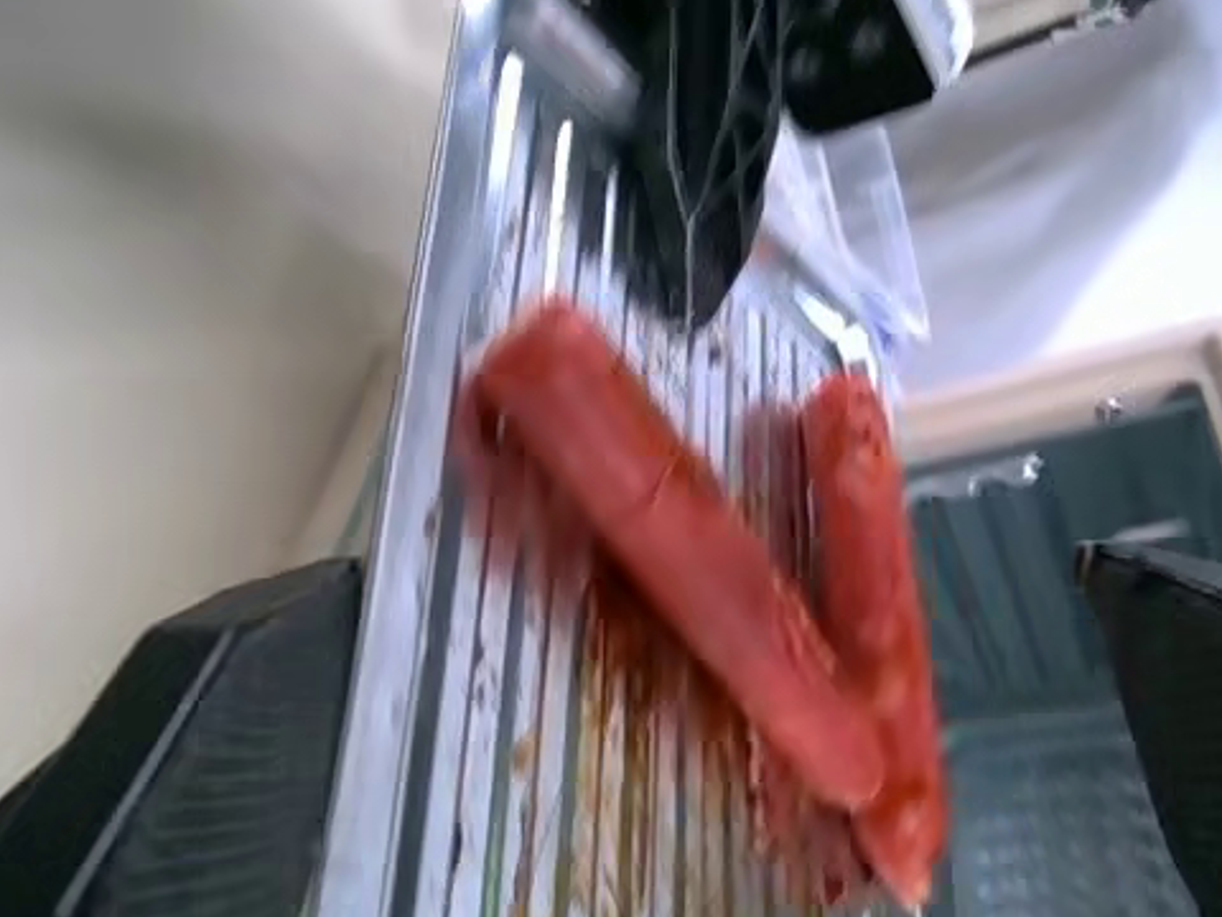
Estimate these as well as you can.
Prompt: check: width of the red sausage at (553, 380) < 3 cm?
Response: Yes.

Prompt: Find the distance between the red sausage at (553, 380) and the camera. [cm] Leave out the unit.
Response: 11.4

